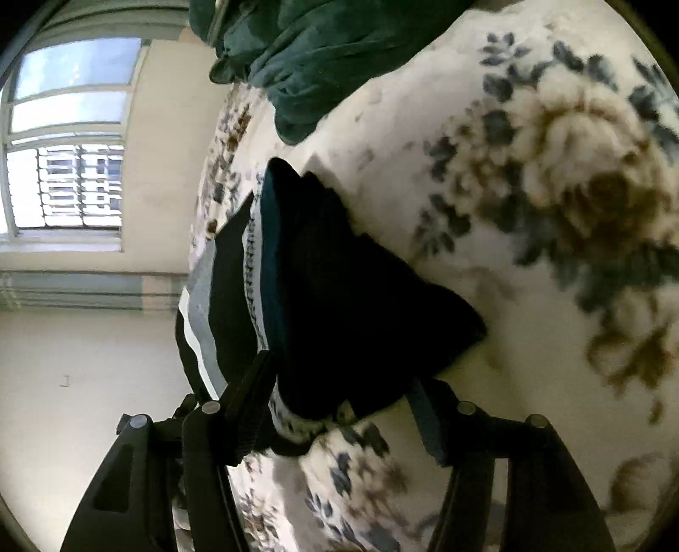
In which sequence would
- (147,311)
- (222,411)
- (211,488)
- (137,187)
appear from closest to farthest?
1. (211,488)
2. (222,411)
3. (137,187)
4. (147,311)

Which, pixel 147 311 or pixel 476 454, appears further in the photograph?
pixel 147 311

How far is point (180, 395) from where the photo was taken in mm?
1491

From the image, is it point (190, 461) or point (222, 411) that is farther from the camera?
point (222, 411)

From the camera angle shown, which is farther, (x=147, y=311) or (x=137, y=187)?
(x=147, y=311)

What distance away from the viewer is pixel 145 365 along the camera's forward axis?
1454 millimetres

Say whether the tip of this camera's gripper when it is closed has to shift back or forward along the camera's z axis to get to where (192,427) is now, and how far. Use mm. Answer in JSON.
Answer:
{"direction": "back", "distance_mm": 70}

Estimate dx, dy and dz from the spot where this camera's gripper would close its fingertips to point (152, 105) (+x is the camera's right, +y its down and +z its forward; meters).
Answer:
(-0.793, -0.812, 0.564)

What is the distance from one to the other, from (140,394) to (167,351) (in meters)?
0.406

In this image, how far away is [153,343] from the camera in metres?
1.567

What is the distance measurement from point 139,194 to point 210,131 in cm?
51.4

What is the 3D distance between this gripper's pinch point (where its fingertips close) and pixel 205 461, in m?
0.088

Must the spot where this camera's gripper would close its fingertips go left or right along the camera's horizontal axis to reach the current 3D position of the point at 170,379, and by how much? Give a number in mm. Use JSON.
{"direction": "left", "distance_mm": 1200}

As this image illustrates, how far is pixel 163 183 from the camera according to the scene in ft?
3.365

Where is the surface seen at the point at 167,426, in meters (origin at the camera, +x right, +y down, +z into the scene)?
(-0.056, 0.046, 0.063)

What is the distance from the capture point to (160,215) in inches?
45.79

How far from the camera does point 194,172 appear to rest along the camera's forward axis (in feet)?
3.465

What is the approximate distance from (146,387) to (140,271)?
32.28 inches

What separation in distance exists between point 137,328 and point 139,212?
0.958 metres

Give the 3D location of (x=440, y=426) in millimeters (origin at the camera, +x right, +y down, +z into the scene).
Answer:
(30, 41, 64)

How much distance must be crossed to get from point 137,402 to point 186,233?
1.225m

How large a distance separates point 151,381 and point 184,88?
1.795 metres

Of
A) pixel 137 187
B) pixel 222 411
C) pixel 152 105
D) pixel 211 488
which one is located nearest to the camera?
pixel 211 488

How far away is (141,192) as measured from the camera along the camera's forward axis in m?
1.003

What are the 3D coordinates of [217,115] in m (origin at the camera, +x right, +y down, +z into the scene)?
(-0.525, -0.754, 0.872)

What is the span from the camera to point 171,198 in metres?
1.119

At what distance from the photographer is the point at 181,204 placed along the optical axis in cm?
117.5
